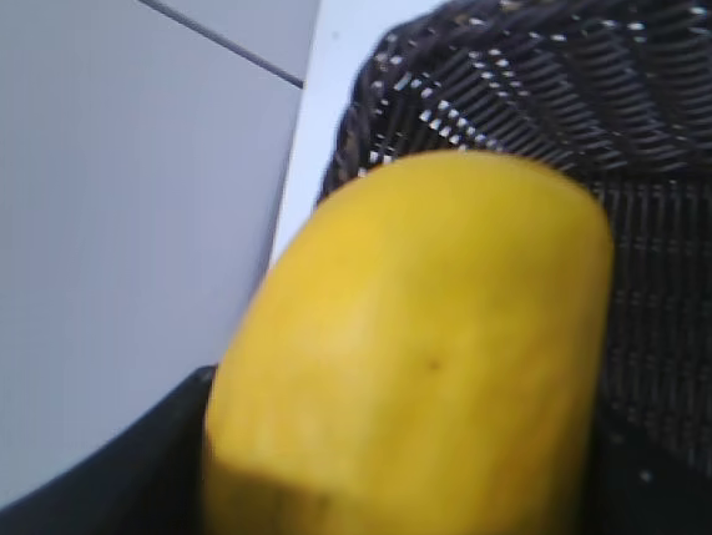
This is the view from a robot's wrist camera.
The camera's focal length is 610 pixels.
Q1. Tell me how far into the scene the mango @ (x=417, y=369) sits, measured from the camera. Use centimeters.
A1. approx. 7.8 cm

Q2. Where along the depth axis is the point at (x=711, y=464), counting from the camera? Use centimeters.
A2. approx. 20.6 cm

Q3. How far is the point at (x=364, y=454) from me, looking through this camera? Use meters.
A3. approx. 0.077 m

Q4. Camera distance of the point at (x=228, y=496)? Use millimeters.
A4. approx. 86 mm

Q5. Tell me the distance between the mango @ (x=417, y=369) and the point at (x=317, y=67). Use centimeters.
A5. approx. 35.0 cm

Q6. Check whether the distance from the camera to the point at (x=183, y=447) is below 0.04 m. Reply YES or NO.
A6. NO

